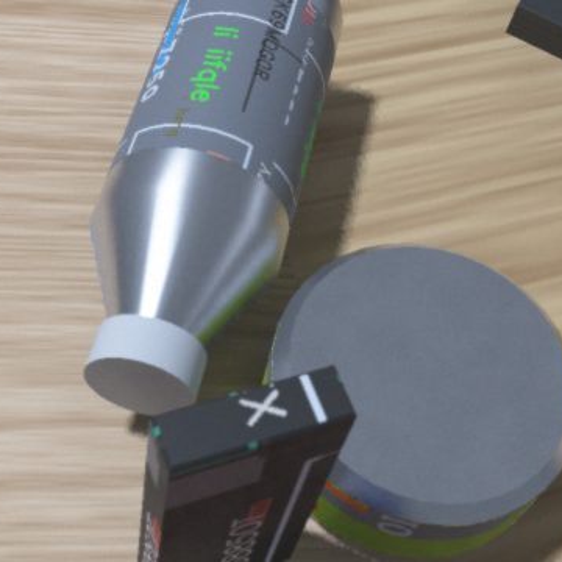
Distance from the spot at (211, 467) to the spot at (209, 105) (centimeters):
12.4 cm
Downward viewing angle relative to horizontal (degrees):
57°
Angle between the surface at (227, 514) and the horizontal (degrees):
90°
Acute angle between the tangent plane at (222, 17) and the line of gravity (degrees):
74°
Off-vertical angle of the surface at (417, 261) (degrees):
90°
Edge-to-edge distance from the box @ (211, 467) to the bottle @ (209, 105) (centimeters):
2.8 cm
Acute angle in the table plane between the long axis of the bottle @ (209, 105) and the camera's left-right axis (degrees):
78°
